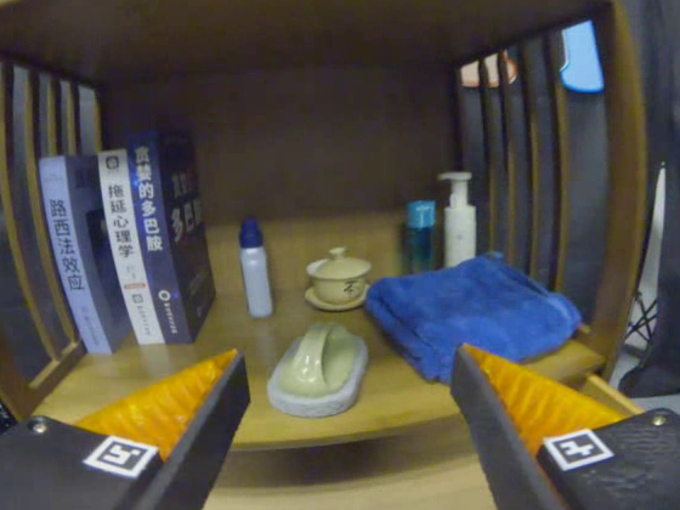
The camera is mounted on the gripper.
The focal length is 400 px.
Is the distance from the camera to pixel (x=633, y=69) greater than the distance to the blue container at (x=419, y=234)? Nope
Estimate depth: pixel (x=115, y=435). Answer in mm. 84 millimeters
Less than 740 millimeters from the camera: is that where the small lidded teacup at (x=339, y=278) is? Yep
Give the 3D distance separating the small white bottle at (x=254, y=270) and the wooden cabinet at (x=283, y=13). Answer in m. 0.323 meters
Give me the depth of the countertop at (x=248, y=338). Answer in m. 0.436 meters
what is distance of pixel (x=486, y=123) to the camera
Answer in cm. 46.9 centimeters
